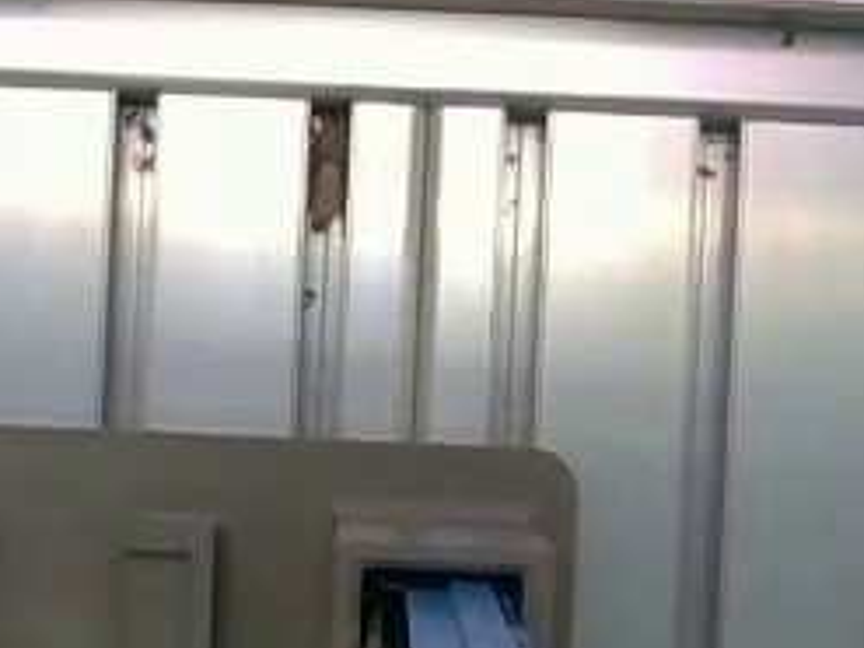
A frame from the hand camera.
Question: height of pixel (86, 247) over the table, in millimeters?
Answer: 0

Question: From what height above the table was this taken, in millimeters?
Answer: 282

